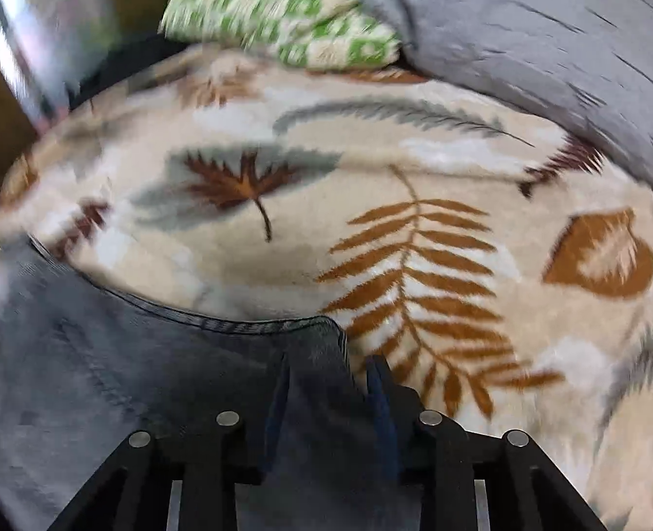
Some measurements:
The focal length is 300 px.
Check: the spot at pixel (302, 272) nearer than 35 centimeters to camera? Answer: yep
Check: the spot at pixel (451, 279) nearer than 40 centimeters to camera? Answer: yep
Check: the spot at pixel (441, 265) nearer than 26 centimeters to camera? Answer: yep
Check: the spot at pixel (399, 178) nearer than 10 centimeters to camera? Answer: nope
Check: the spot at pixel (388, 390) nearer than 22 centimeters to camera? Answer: yep
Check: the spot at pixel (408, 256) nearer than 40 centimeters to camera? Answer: yep
